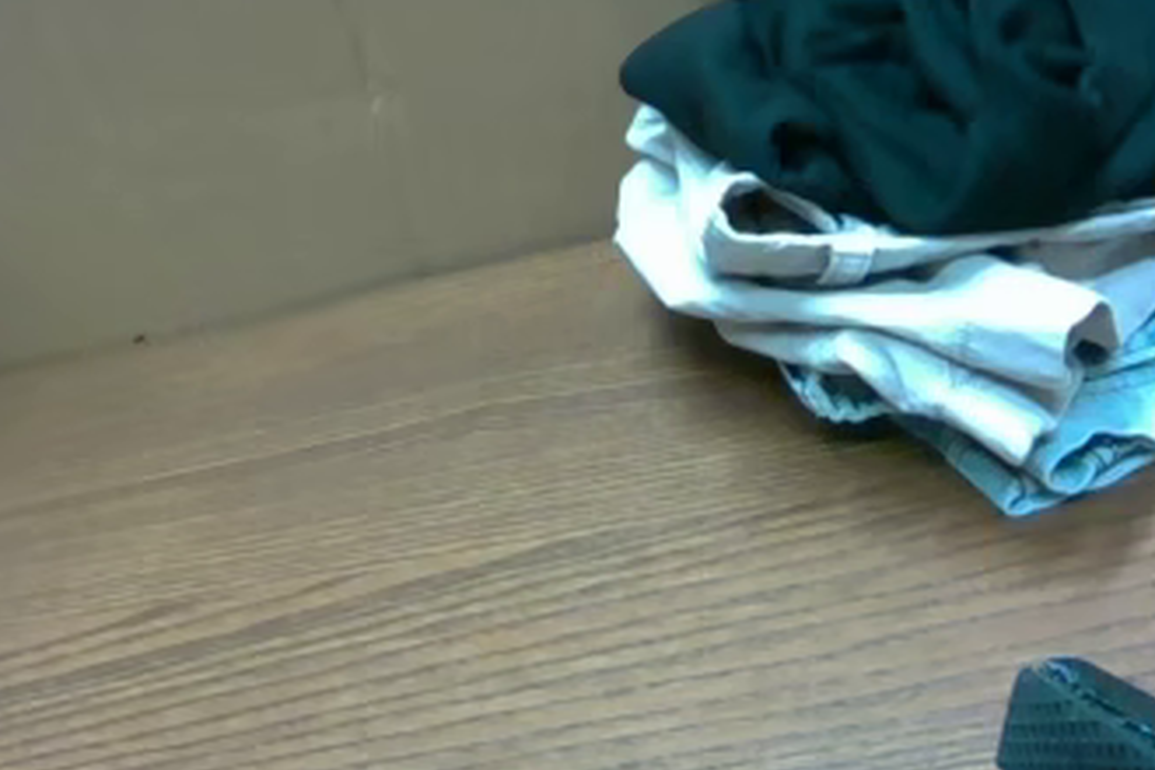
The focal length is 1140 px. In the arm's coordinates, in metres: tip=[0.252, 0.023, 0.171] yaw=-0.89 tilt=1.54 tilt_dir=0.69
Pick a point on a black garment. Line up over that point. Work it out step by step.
Black garment: pixel (1006, 82)
Going straight down, the gripper lands: below the image
Gap right in the image ≈ 0.148 m
Gap up in the image ≈ 0.266 m
Image right, in the arm's axes = (cos(yaw), sin(yaw)) = (cos(-0.89), sin(-0.89)) = (0.629, -0.777)
Image up, in the arm's axes = (-sin(yaw), cos(yaw)) = (0.777, 0.629)
Move = gap right × image right + gap up × image up = 0.148 × (0.629, -0.777) + 0.266 × (0.777, 0.629) = (0.300, 0.052) m
Target = tip + move = (0.252, 0.023) + (0.300, 0.052) = (0.552, 0.075) m
Distance to move = √(0.300² + 0.052²) = 0.304 m
Lined up already (within 0.02 m)? 0.304 ≥ 0.02, so no
